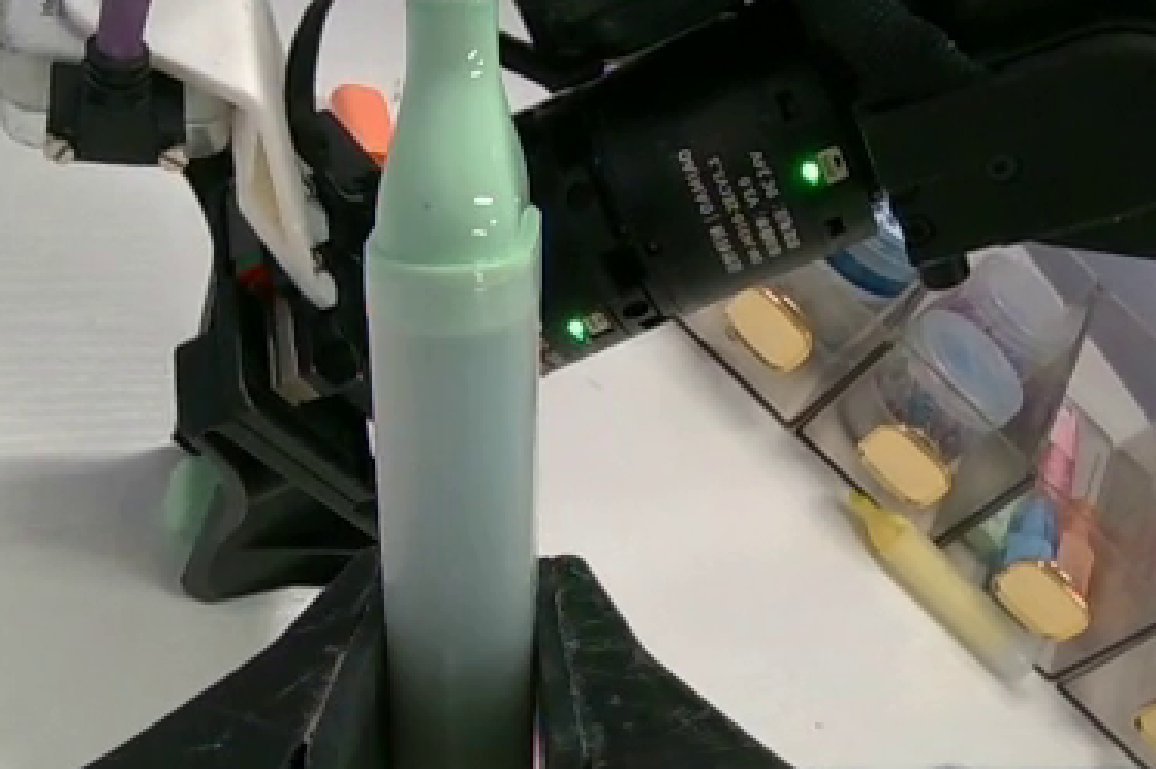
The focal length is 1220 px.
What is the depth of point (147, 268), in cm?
39.3
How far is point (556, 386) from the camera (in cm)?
46.4
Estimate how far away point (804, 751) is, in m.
0.421
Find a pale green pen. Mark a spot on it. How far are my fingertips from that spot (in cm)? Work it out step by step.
Where the fingertips would meet: pixel (472, 575), depth ~ 14.9 cm
Pale green pen: pixel (454, 252), depth ~ 9.2 cm
Ahead = object depth - fingertip depth = 9.2 - 14.9 = -5.7 cm
Right of the fingertips ~ 0.1 cm
Down from the fingertips ~ -3.1 cm
Straight-line distance = sqrt(ahead**2 + right**2 + down**2) = sqrt((-5.7)**2 + 0.1**2 + (-3.1)**2) = 6.5 cm
